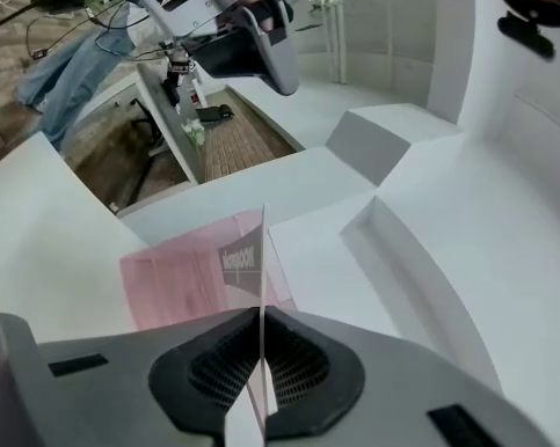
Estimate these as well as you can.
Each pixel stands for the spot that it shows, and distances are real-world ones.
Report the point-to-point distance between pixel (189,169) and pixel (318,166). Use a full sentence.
In the real scene, pixel (189,169) and pixel (318,166) are separated by 762 mm, point to point.

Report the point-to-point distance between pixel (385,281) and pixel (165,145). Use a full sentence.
In the real scene, pixel (385,281) and pixel (165,145) are separated by 2590 mm, point to point.

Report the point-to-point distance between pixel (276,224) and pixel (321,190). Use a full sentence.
In the real scene, pixel (276,224) and pixel (321,190) are separated by 226 mm, point to point.

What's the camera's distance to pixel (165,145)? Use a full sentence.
Relative to the camera, pixel (165,145) sits at a depth of 1879 mm.

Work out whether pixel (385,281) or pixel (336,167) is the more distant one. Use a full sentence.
Between pixel (385,281) and pixel (336,167), the greater distance from the camera belongs to pixel (336,167).

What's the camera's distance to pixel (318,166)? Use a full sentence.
From where the picture was taken, pixel (318,166) is about 764 mm away.

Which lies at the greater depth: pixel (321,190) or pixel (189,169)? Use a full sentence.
Seen from the camera, of pixel (321,190) and pixel (189,169) the further one is pixel (189,169).

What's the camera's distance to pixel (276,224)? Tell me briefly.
In camera coordinates, pixel (276,224) has a depth of 578 mm.

